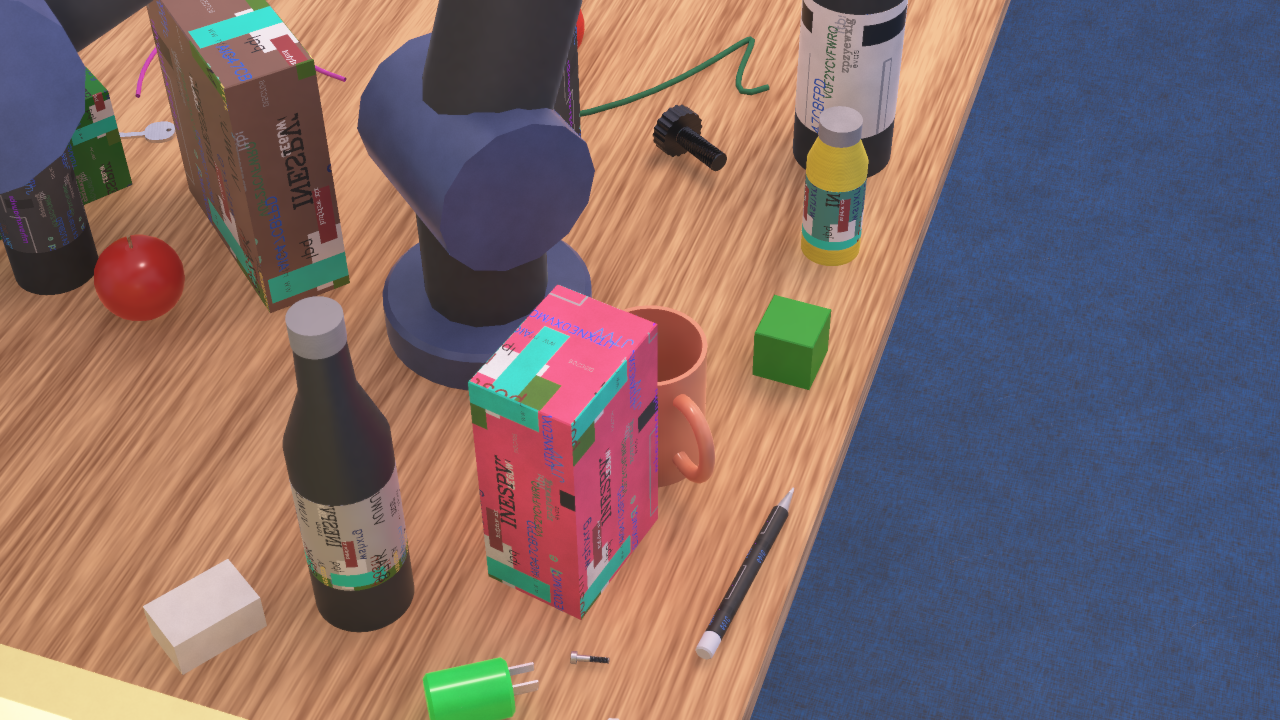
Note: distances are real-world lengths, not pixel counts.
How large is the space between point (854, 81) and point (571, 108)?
0.697 ft

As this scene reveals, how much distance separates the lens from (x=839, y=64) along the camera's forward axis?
1312mm

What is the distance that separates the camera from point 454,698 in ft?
3.328

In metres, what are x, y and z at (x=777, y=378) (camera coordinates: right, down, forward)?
(0.093, 0.013, 1.230)

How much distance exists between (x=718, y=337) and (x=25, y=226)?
48.5cm

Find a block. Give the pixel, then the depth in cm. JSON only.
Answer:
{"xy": [205, 616], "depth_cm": 106.2}

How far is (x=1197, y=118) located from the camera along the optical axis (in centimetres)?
280.4

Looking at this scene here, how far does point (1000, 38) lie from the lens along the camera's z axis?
2961 millimetres

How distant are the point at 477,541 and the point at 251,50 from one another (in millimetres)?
350

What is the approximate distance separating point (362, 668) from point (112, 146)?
503 mm

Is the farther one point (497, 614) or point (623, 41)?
point (623, 41)

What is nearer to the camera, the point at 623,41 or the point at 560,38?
the point at 560,38

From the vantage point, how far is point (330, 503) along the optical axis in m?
1.005

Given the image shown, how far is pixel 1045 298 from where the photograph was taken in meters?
2.517

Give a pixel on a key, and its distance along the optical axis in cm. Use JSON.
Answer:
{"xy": [154, 133], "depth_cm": 143.0}

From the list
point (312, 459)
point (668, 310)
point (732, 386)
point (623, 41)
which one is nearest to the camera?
point (312, 459)

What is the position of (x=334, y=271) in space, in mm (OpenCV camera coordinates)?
(-217, -63, 1292)

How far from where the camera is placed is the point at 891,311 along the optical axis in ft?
4.217

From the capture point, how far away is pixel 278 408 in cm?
122.0
